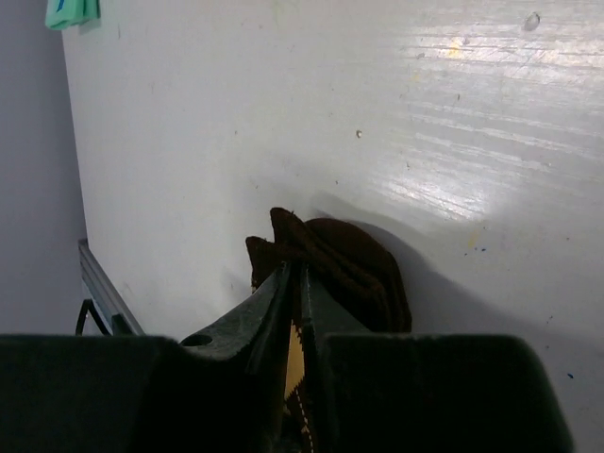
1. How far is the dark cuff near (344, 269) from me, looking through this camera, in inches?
approximately 5.6 in
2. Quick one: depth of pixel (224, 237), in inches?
approximately 9.4 in
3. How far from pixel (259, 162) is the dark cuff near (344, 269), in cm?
approximately 8.3 cm
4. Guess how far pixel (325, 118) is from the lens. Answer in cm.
approximately 15.4 cm
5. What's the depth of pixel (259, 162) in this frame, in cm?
approximately 19.5 cm
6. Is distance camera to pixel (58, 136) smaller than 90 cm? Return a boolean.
true
